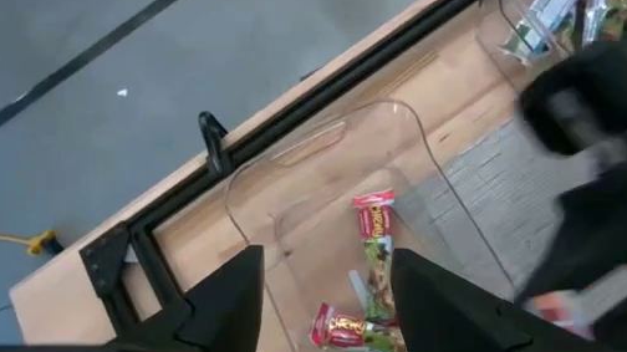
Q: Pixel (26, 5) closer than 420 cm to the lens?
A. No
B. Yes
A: B
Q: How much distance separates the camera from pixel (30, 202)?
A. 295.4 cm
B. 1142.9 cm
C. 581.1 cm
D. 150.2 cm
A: D
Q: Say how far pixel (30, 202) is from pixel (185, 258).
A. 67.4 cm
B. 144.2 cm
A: B
